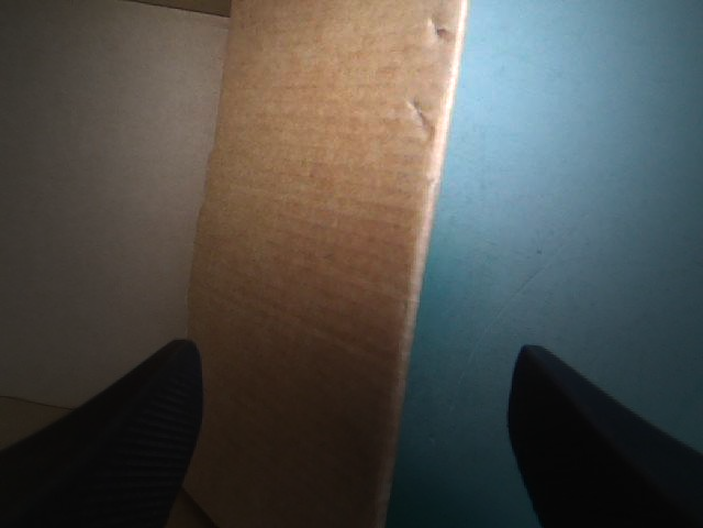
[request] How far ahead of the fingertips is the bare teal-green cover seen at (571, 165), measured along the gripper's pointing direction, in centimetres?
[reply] Roughly 12.6 cm
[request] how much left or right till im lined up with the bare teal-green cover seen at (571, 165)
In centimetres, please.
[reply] Right by 9.3 cm
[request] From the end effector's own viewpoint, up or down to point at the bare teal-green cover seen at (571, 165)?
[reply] Up
